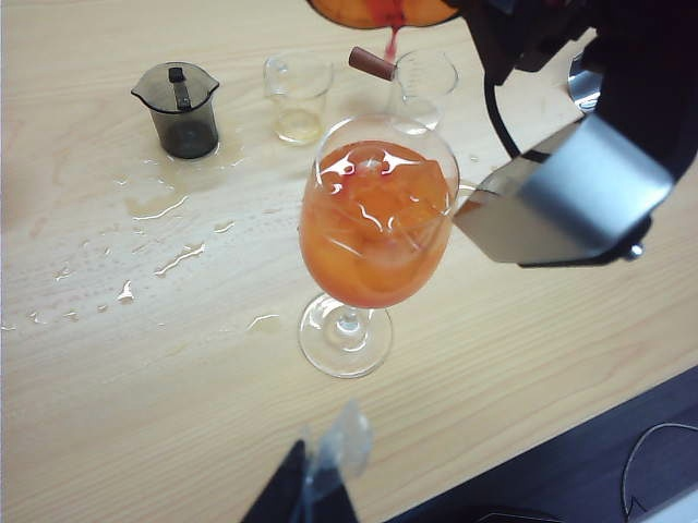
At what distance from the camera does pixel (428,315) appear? 0.401 m
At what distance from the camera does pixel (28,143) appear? 0.439 m
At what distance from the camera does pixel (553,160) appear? 0.107 m
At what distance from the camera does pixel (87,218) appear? 0.410 m
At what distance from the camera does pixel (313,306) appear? 0.393 m
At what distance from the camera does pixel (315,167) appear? 0.225 m
